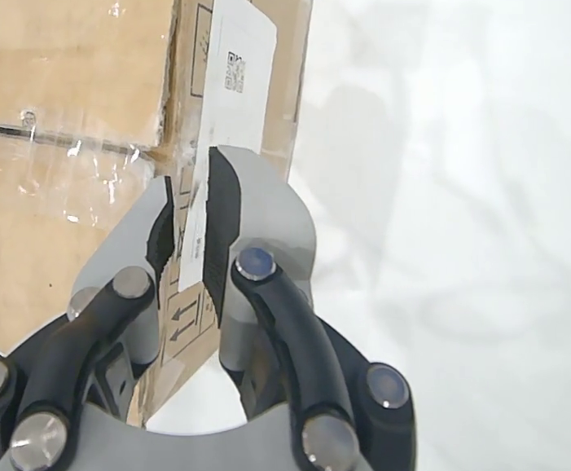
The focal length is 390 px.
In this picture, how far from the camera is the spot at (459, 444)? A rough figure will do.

Close to 31 cm.

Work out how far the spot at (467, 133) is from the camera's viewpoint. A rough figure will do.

That's 25 cm.

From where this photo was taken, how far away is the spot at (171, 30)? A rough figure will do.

The camera is 13 cm from the spot at (171, 30).

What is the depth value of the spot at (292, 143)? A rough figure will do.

Somewhere near 28 cm.

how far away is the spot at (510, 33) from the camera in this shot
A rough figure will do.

I'd estimate 23 cm.

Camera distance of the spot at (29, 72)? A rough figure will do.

Close to 15 cm.

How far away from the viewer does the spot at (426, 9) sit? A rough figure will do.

Its depth is about 24 cm.

